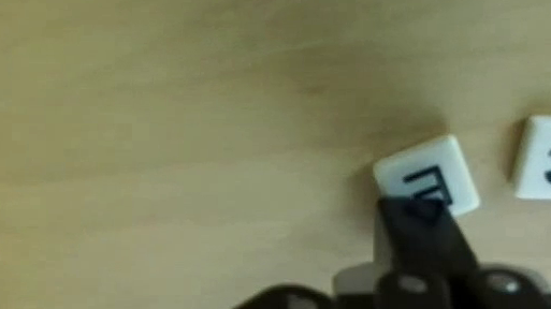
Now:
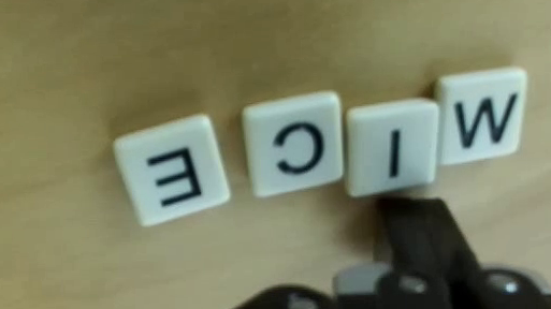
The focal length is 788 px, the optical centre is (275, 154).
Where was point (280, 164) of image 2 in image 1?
[547, 173]
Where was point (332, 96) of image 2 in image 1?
out of view
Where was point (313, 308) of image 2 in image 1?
on the gripper
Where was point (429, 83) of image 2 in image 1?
out of view
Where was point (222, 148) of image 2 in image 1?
[497, 149]
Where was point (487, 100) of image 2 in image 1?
out of view
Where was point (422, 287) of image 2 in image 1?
on the gripper
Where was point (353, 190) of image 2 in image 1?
out of view
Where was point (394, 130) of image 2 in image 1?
out of view
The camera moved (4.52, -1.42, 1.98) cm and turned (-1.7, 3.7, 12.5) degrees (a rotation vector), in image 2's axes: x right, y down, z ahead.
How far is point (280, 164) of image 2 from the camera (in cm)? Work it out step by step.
Same point in image 1: (547, 173)
Lens distortion: small
Corrected for the turn = (547, 173) rotated by (1.7, -3.7, -12.5) degrees = (487, 97)
Disparity in x = 487 − 280 = 207 px
Pixels from centre = 487 − 275 = 212 px
Depth = (focal length × move right − pixels from centre × move ahead) / disparity = (788 × 4.52 − 212 × 1.98) / 207 = (3561.76 − 419.76) / 207 = 3142 / 207 = 15.2 cm
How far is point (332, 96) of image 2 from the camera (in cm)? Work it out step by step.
Same point in image 1: out of view, so can't triangulate
Estimated depth ≈ 14.8 cm
